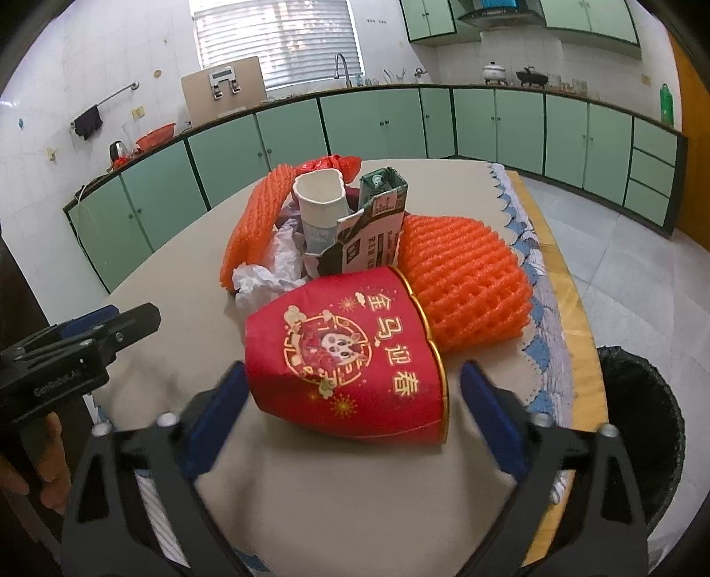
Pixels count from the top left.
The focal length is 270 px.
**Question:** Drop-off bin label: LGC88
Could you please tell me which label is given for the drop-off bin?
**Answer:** LGC88

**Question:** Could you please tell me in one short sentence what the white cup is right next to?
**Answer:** The white cup is next to a torn green and white carton.

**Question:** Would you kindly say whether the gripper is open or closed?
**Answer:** It is open.

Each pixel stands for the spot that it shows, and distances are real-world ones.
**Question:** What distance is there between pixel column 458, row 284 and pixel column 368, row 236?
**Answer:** Approximately 6.1 centimeters.

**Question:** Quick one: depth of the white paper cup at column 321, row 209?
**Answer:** Approximately 15.7 centimeters.

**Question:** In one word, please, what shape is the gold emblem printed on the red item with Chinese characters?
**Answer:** Round

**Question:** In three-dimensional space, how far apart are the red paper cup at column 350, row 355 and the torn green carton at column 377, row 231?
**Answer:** Approximately 8.5 centimeters.

